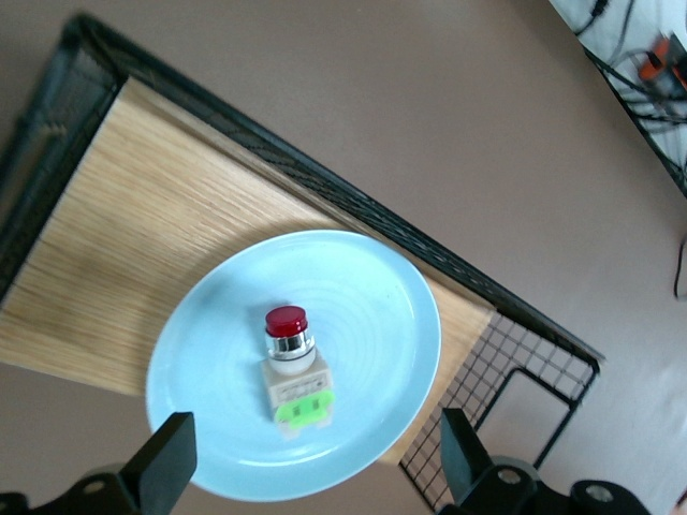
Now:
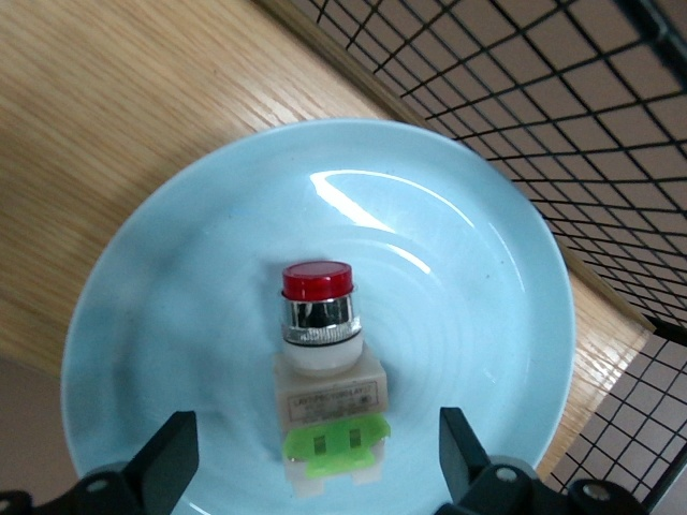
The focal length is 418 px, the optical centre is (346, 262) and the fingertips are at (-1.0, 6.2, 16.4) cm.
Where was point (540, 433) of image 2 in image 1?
[426, 382]
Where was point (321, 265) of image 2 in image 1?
[287, 311]
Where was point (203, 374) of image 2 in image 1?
[219, 378]
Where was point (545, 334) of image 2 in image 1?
[424, 326]
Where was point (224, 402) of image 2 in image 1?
[234, 393]
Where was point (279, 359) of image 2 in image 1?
[267, 367]
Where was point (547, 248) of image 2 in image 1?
[420, 280]
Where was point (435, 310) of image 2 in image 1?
[357, 321]
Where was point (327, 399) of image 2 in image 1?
[298, 386]
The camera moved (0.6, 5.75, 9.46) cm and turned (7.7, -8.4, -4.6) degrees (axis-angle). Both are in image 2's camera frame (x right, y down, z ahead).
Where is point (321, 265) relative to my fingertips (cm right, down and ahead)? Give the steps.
Match in image 1: (287, 311)
Lens distortion: small
Without the rotation = (287, 311) rotated by (-7.7, 8.4, 4.6) degrees = (342, 366)
Parallax in y = 366 - 265 = 101 px
Pixels from centre = 366 - 262 = 104 px
Depth = (focal length × move down - pixels from centre × move ahead) / parallax = (418 × 5.75 - 104 × 9.46) / 101 = (2403.5 - 983.84) / 101 = 1419.66 / 101 = 14.1 cm
Right of the camera = (x - centre x) × depth / focal length = (321 - 346) × 14.1 / 418 = -0.8 cm
Down from the camera = (y - centre y) × depth / focal length = (265 - 262) × 14.1 / 418 = 0.1 cm
Offset = (right, down, depth) - fingertips = (-0.8, 0.1, 14.1) - (-1.0, 6.2, 16.4) = (0.2, -6.1, -2.3) cm
Between the fingers? no
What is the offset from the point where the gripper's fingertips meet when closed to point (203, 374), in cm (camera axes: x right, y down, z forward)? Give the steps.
Match in image 1: (219, 378)
Lens distortion: small
Without the rotation = (219, 378) rotated by (-7.7, 8.4, 4.6) degrees = (268, 427)
Parallax in x = 268 - 203 = 65 px
Pixels from centre = 268 - 346 = -78 px
Depth = (focal length × move right - pixels from centre × move ahead) / parallax = (418 × 0.6 - (-78) × 9.46) / 65 = (250.8 - (-737.88)) / 65 = 988.68 / 65 = 15.2 cm
Right of the camera = (x - centre x) × depth / focal length = (203 - 346) × 15.2 / 418 = -5.2 cm
Down from the camera = (y - centre y) × depth / focal length = (374 - 262) × 15.2 / 418 = 4.1 cm
Offset = (right, down, depth) - fingertips = (-5.2, 4.1, 15.2) - (-1.0, 6.2, 16.4) = (-4.2, -2.1, -1.2) cm
Between the fingers? no
